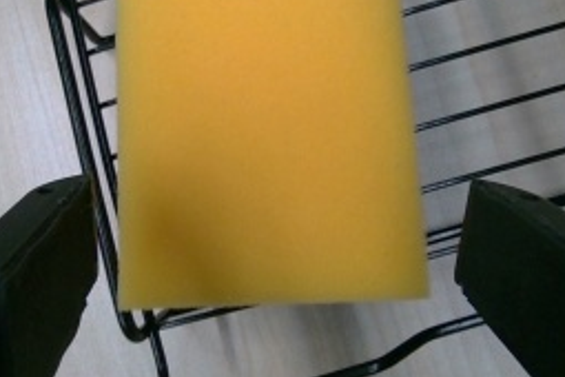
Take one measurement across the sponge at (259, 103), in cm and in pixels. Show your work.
Actual size ≈ 6.7 cm
Edge pixels: (121, 105), (411, 102)
Apparent size = √((411 − 121)² + (105 − 102)²) = 290 px
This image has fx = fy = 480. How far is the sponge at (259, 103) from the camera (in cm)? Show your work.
Depth = focal length × actual size ÷ apparent size = 480 × 6.7 ÷ 290 = 11.1 cm
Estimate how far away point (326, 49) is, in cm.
11.0
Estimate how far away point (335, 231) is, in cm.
10.4
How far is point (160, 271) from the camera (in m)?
0.106
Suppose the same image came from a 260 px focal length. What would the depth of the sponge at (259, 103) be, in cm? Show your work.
Depth = focal length × actual size ÷ apparent size = 260 × 6.7 ÷ 290 = 6.0 cm
